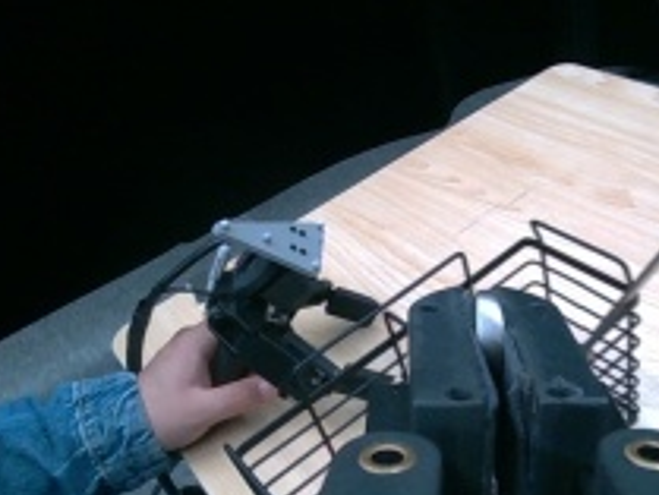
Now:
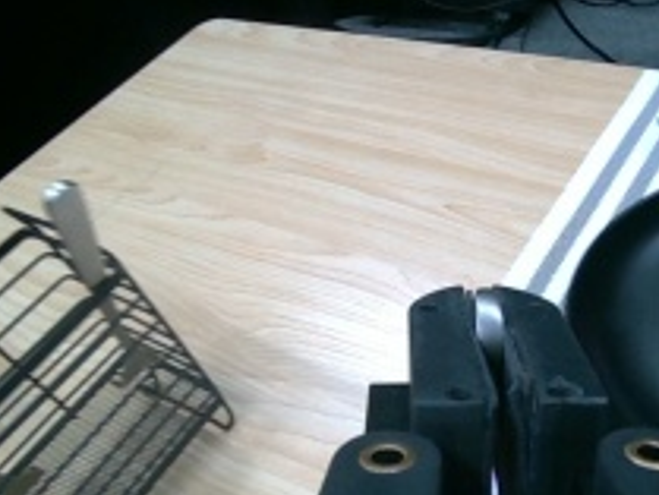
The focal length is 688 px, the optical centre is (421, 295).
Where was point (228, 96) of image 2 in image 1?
[589, 139]
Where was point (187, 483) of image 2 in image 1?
hidden
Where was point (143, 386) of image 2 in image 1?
hidden
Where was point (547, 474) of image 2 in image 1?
on the gripper
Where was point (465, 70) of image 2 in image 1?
out of view
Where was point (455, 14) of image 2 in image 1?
out of view
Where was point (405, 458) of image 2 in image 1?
on the gripper
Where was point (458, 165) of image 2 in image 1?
out of view
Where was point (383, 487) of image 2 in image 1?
on the gripper
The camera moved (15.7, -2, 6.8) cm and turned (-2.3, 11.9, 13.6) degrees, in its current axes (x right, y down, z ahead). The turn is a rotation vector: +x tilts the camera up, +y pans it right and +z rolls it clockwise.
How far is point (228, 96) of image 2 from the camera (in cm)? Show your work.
Same point in image 1: (589, 139)
Lens distortion: small
Without the rotation = (589, 139) rotated by (2.3, -11.9, -13.6) degrees = (401, 96)
Disparity in x = 401 - 228 = 173 px
Pixels from centre = 401 - 421 = -20 px
Depth = (focal length · move right - pixels from centre · move ahead) / disparity = (688 · 15.7 - (-20) · 6.8) / 173 = (10801.6 - (-136)) / 173 = 10937.6 / 173 = 63.2 cm
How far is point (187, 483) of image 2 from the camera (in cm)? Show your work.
Same point in image 1: hidden, so can't triangulate
Depth ≈ 36.2 cm
